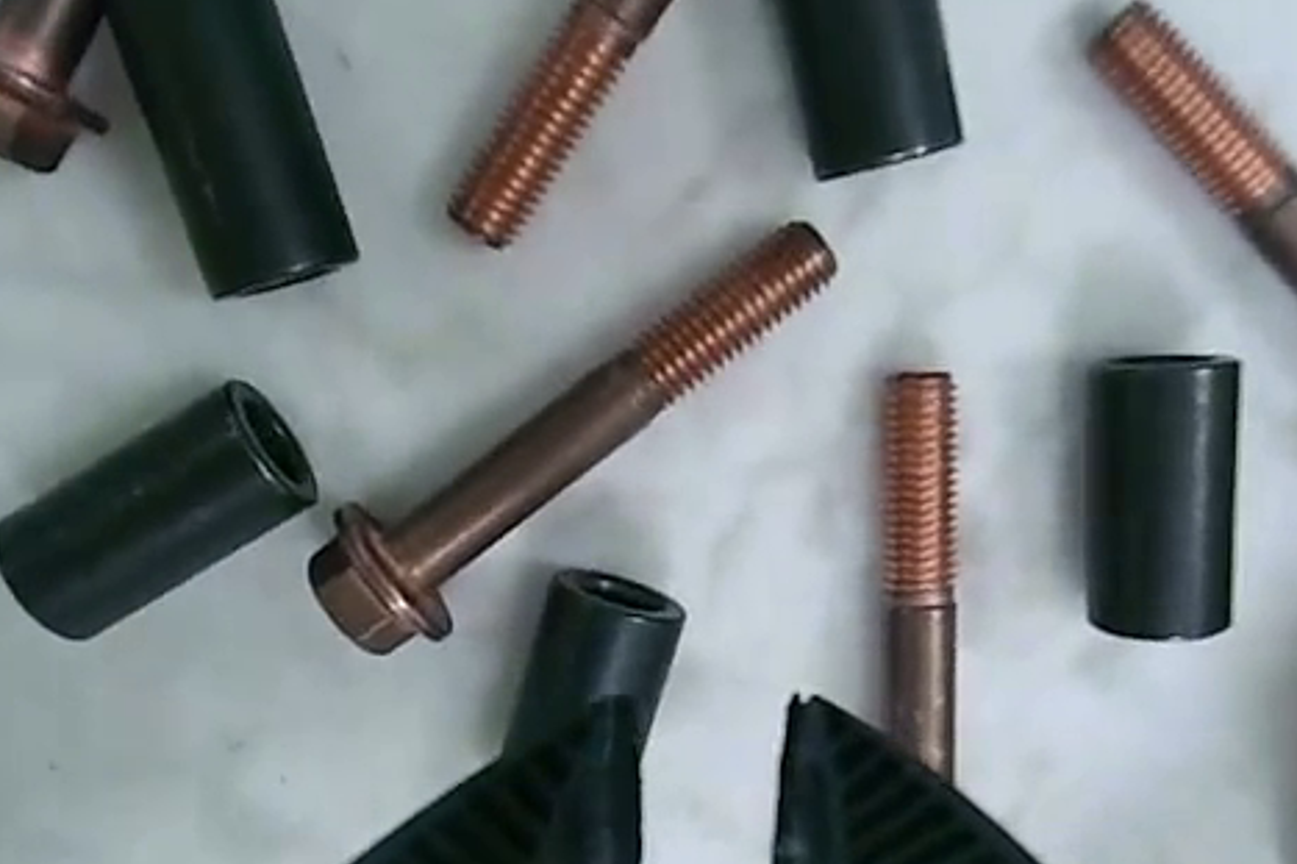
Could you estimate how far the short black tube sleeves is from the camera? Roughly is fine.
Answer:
Roughly 0.14 m from the viewpoint.
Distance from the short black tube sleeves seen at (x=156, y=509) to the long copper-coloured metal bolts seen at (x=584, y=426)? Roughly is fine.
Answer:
~0.05 m
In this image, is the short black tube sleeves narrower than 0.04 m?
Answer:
Yes
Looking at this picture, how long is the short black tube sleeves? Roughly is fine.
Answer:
Looks like 0.04 m.
